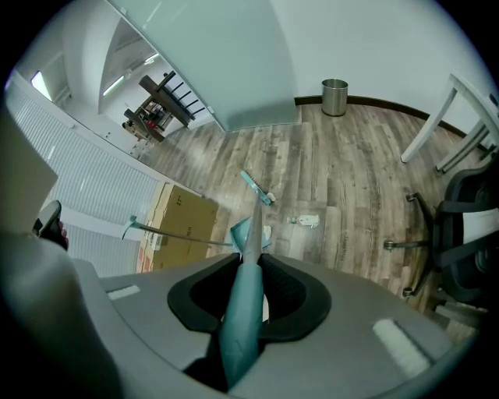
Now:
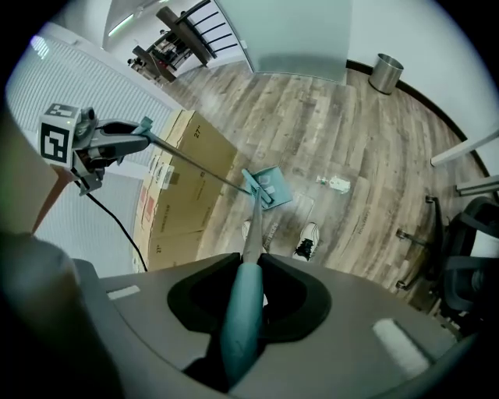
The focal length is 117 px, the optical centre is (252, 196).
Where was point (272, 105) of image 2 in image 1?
[242, 160]
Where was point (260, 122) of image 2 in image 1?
[234, 178]
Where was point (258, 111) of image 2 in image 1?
[231, 167]
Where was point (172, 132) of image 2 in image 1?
[159, 203]
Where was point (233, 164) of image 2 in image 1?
[216, 219]
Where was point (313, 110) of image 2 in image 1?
[275, 157]
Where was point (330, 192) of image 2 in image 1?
[303, 229]
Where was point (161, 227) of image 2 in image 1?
hidden
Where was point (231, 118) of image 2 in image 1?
[211, 177]
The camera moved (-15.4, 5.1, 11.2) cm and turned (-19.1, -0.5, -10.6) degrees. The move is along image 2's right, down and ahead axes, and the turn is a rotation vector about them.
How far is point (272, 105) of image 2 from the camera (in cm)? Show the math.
Same point in image 1: (242, 160)
Lens distortion: too large to triangulate
Depth ≈ 80.0 cm
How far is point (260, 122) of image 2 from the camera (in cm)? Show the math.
Same point in image 1: (234, 178)
Lens distortion: too large to triangulate
Depth ≈ 82.1 cm
